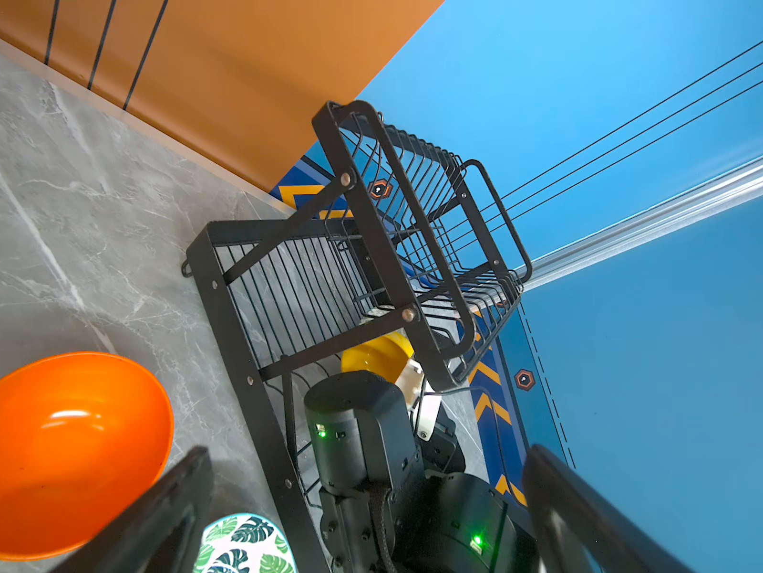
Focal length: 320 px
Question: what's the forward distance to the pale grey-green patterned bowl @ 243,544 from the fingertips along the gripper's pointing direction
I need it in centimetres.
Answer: 9.1 cm.

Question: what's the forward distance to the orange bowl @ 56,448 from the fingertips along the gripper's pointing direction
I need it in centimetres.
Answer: 9.4 cm.

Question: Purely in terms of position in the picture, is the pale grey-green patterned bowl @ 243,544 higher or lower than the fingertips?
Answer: Lower.

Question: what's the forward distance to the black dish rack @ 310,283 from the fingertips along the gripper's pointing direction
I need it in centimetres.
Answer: 37.3 cm.

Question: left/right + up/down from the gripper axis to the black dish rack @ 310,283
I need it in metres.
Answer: Left: 0.093 m; down: 0.134 m.

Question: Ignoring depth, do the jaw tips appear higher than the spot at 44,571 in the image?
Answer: Yes.

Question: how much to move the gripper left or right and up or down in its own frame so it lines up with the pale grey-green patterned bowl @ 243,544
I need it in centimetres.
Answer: Left: 11.2 cm; down: 23.1 cm.

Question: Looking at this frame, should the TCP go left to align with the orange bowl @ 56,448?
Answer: Yes.

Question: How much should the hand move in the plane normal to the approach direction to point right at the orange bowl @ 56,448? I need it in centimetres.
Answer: Left: 22.9 cm; down: 11.8 cm.

